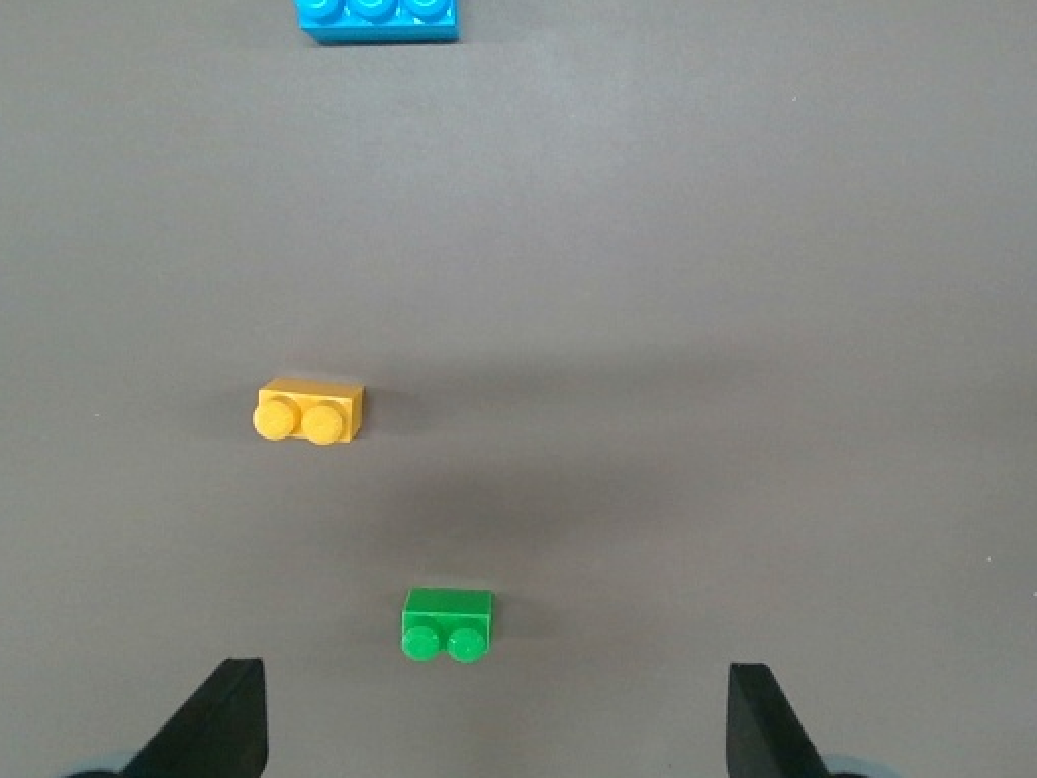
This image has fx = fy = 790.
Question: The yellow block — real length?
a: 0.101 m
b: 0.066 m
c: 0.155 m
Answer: b

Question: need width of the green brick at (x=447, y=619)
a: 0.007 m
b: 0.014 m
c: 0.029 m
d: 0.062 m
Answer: d

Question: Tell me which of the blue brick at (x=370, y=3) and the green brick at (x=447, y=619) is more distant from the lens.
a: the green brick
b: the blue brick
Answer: a

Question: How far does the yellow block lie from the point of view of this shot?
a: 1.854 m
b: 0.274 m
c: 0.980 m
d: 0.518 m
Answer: d

